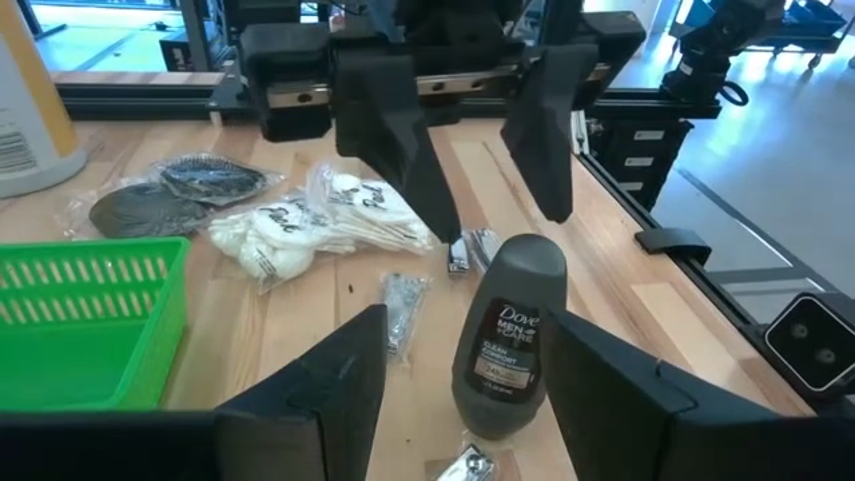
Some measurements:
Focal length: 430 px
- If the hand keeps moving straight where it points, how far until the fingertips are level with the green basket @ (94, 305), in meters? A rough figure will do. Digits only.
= 0.13
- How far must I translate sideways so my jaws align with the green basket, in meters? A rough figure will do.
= left 0.21
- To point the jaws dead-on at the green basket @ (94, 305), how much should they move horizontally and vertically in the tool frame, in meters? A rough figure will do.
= left 0.21, down 0.07
